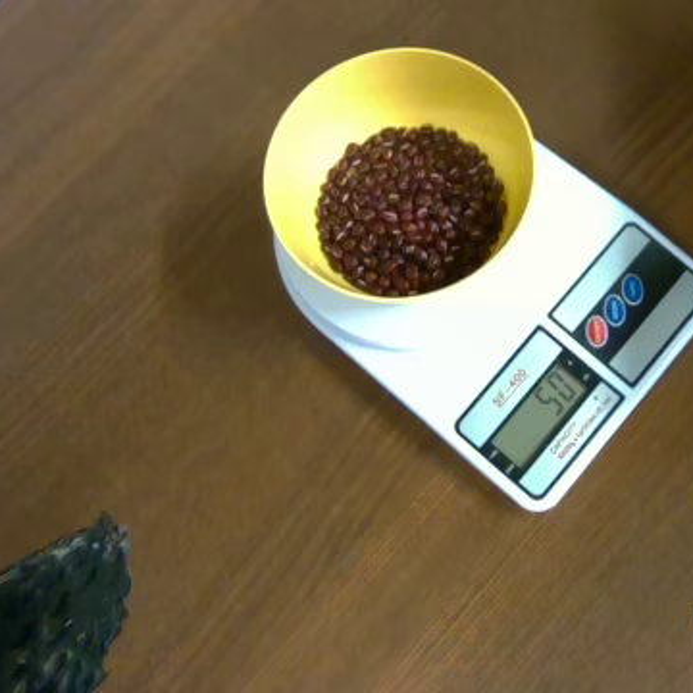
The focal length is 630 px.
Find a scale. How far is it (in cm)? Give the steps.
Position in the image: (522, 366)
Opposite edges: (397, 395), (582, 175)
Size in pixels = sqrt((582 - 397)^2 + (395 - 175)^2) = 287 px
Real size: about 15.0 cm
Depth = focal length * real size / size in pixels = 630 * 15.0 / 287 = 32.9 cm
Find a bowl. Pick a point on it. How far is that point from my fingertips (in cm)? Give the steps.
Where the fingertips would meet: pixel (420, 569), depth: about 9.5 cm
Bowl: pixel (397, 87), depth: about 29.9 cm
Forward = object depth - fingertip depth = 29.9 - 9.5 = 20.4 cm
Right of the fingertips: about -1.3 cm
Down from the fingertips: about -15.9 cm
Straight-line distance = sqrt(forward^2 + right^2 + down^2) = sqrt(20.4^2 + (-1.3)^2 + (-15.9)^2) = 25.9 cm
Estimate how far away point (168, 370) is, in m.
0.35
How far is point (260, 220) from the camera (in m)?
0.36
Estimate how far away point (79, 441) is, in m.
0.34
